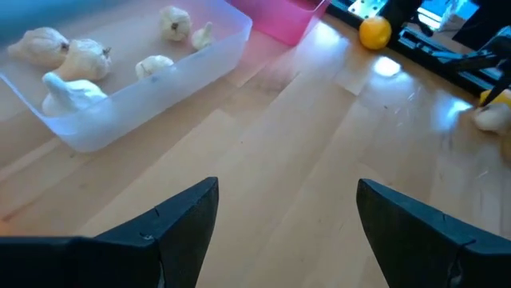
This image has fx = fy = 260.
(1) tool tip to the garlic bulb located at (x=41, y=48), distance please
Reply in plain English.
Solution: 0.320 m away.
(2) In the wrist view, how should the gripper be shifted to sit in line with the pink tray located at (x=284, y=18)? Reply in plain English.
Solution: Approximately 0.030 m to the right and 0.105 m up.
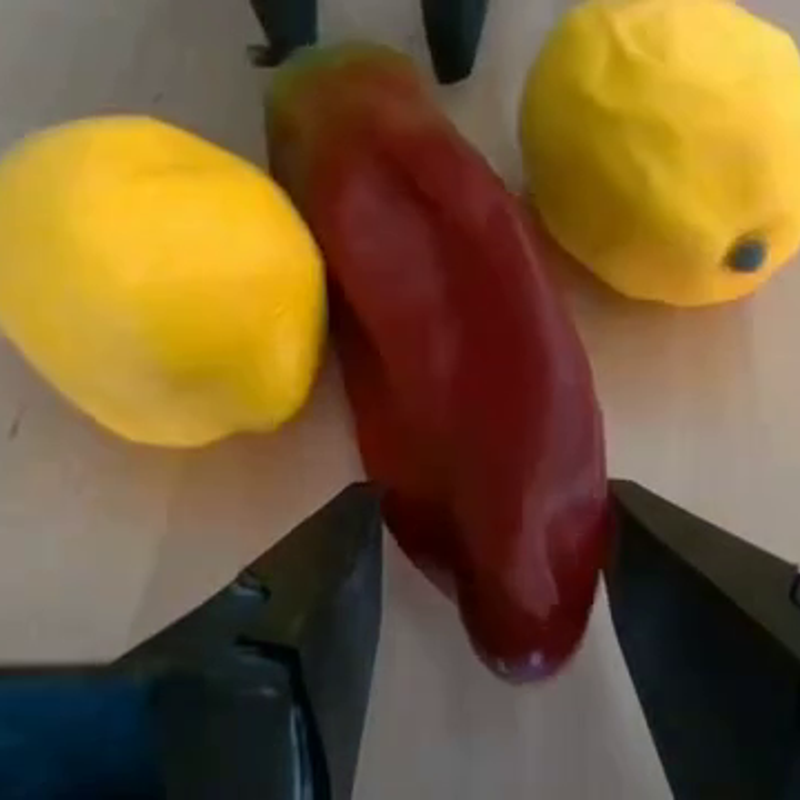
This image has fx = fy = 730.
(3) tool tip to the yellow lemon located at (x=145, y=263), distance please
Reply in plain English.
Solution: 0.062 m away.
